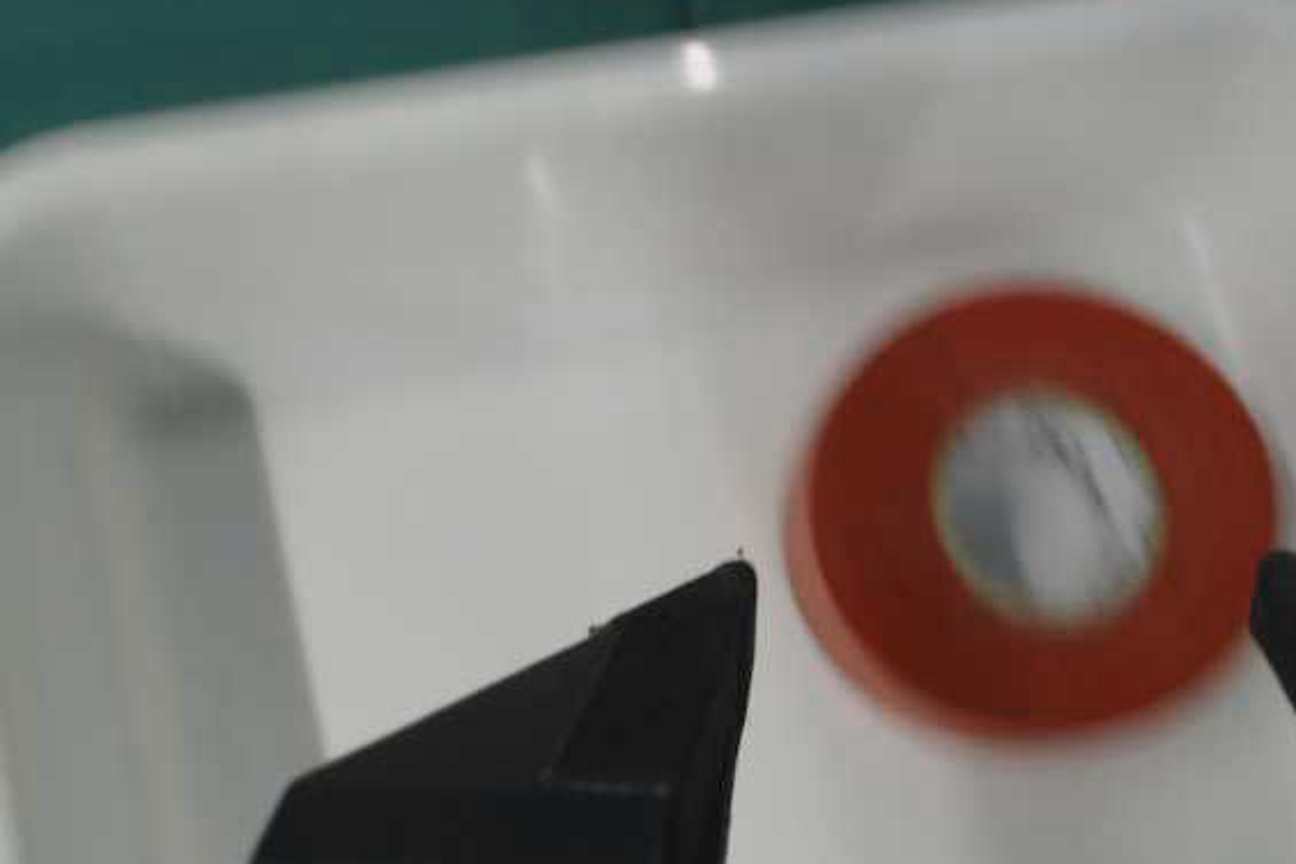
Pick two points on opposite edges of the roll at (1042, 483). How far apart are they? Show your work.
Physical span ~ 6.9 cm
Edges: (961, 729), (1104, 299)
Span in the image = sqrt((1104 - 961)**2 + (729 - 299)**2) = 453 px
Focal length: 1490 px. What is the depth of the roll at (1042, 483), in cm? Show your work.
Depth = focal length * physical span / span in the image = 1490 * 6.9 / 453 = 22.7 cm
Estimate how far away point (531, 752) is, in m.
0.10
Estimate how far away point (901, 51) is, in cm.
21.4
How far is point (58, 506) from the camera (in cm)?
20.3
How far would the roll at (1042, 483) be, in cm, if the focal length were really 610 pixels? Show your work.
Depth = focal length * physical span / span in the image = 610 * 6.9 / 453 = 9.3 cm
